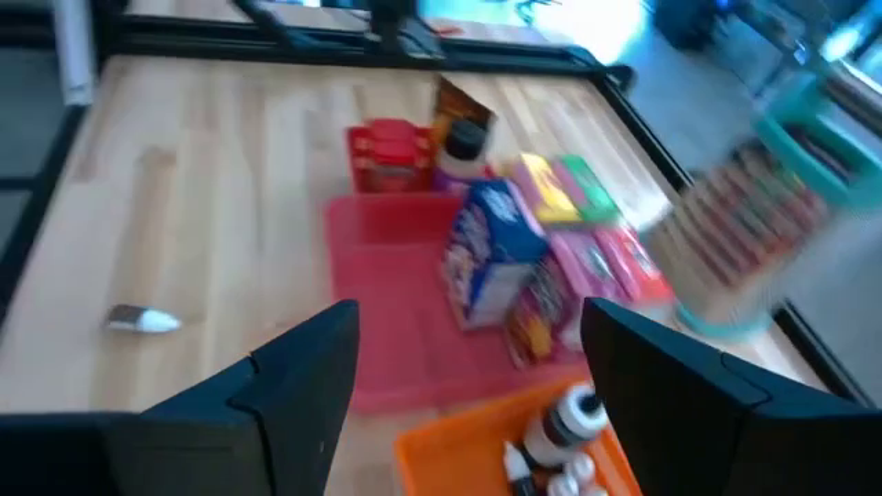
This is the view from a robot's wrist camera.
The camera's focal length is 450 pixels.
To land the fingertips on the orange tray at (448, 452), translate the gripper zero centimetres to the left, twenty-one centimetres down and seventeen centimetres forward.
